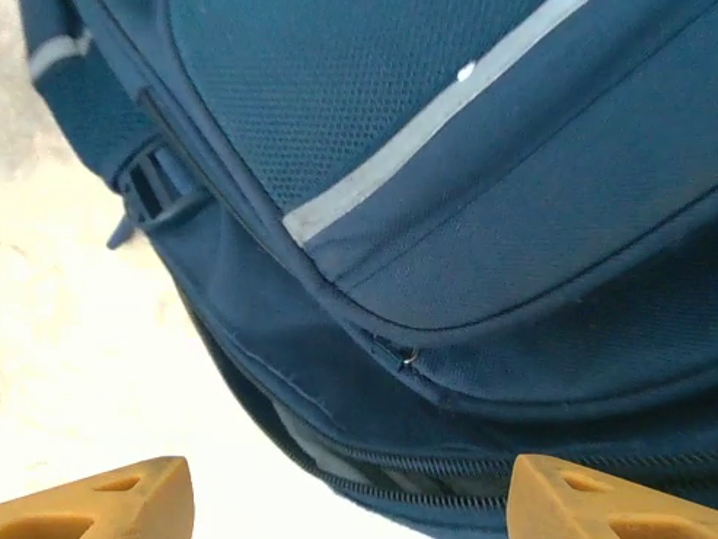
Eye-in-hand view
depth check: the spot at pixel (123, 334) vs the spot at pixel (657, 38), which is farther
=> spot at pixel (123, 334)
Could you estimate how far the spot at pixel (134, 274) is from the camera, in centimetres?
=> 27.5
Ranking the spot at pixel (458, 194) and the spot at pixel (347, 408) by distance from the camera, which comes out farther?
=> spot at pixel (347, 408)
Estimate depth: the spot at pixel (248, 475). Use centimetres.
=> 22.8
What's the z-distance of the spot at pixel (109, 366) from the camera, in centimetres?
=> 27.8
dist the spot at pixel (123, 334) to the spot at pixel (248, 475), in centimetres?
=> 9.9
